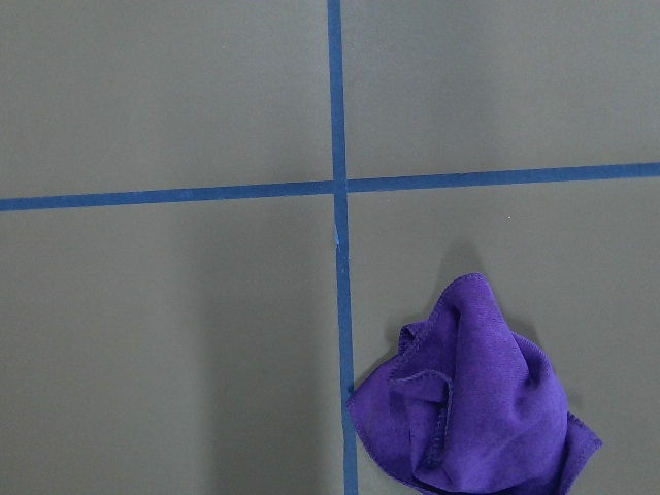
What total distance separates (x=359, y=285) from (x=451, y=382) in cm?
9.4

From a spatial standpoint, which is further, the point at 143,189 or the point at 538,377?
the point at 143,189

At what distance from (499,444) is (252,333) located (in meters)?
0.188

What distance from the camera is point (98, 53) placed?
0.382 meters

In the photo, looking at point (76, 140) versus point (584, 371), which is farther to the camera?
point (76, 140)

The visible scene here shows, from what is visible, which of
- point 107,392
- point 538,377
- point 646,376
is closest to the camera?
point 538,377

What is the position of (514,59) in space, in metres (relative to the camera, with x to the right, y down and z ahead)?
(0.134, -0.137, 0.350)

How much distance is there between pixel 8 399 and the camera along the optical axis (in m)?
0.382

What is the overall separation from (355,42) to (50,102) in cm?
25.0

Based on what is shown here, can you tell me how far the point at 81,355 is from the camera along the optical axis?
0.377 metres

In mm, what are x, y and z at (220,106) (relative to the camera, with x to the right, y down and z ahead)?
(-86, -108, 371)

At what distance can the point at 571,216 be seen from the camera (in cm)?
34.4

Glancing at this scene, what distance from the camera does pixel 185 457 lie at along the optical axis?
0.367 m

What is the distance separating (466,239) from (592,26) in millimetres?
180

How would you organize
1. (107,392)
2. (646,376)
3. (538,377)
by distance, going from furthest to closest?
(107,392) → (646,376) → (538,377)

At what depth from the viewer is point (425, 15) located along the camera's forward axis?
0.357 metres

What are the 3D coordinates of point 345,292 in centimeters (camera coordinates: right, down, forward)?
(1.1, 3.5, 35.8)

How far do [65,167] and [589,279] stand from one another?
0.410 m

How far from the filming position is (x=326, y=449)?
35.9cm

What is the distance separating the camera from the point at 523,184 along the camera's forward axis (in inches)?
13.68

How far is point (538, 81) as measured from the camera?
0.348 meters

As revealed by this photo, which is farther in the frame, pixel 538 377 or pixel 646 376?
pixel 646 376

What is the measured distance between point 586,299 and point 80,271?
384mm
